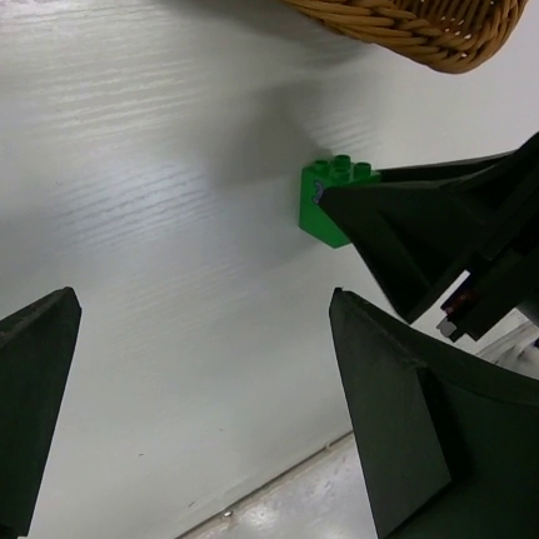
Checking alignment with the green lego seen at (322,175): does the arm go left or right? Right.
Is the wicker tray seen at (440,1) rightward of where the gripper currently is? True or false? True.
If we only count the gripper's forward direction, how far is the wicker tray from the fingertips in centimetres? 16.7 centimetres.
